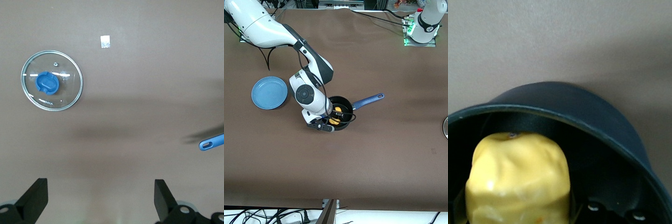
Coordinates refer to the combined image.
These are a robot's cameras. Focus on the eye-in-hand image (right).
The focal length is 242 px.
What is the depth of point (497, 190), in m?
0.116
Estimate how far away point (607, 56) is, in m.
0.184
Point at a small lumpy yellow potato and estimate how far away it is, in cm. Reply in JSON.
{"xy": [519, 188], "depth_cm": 11.6}
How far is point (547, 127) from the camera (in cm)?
19.5
